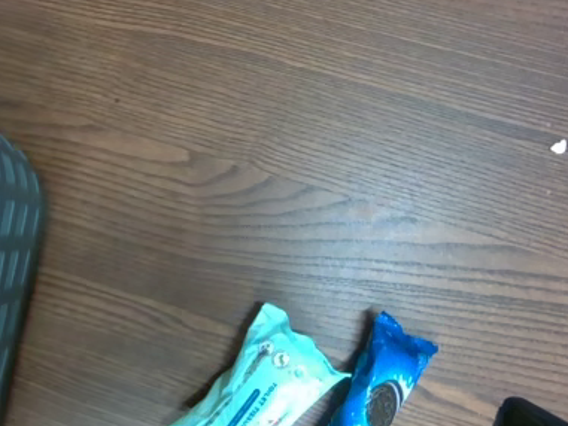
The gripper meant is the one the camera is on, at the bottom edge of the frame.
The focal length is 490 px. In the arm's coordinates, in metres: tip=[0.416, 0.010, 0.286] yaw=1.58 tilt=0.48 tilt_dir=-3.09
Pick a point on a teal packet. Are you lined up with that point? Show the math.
Teal packet: pixel (281, 376)
Going straight down, the gripper lands at: (238, 302)
Error right in the image ≈ 0.033 m
Error up in the image ≈ -0.051 m
Image right, in the arm's axes = (cos(yaw), sin(yaw)) = (cos(1.58), sin(1.58)) = (-0.009, 1.000)
Image up, in the arm's axes = (-sin(yaw), cos(yaw)) = (-1.000, -0.009)
Move = error right × image right + error up × image up = 0.033 × (-0.009, 1.000) + (-0.051) × (-1.000, -0.009) = (0.051, 0.033) m
Target = tip + move = (0.416, 0.010) + (0.051, 0.033) = (0.467, 0.043) m
Length of the move = √(0.051² + 0.033²) = 0.061 m
Lined up (within 0.02 m)? 0.061 ≥ 0.02, so no
